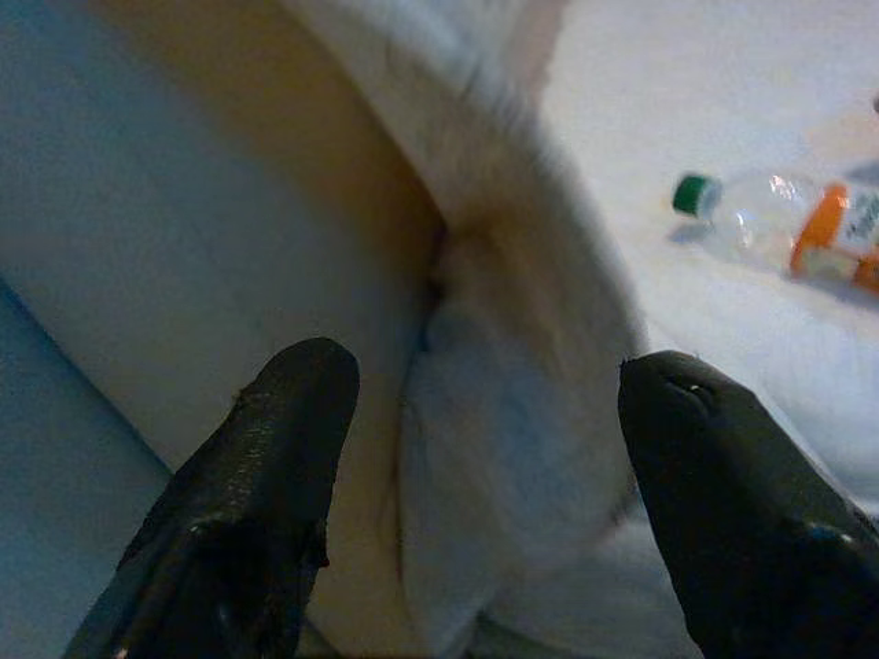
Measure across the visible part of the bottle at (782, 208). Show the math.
True span ~ 6.9 cm
Endpoints: (770, 270), (789, 173)
Span in pixels = sqrt((789 - 770)**2 + (270 - 173)**2) = 99 px
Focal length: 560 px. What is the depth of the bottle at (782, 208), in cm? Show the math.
Distance from the camera = focal length * true span / span in pixels = 560 * 6.9 / 99 = 39.0 cm
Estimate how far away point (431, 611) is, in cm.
37.5
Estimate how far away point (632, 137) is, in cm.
55.4
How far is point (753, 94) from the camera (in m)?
0.58
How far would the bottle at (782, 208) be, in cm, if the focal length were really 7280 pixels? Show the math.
Distance from the camera = focal length * true span / span in pixels = 7280 * 6.9 / 99 = 507.4 cm
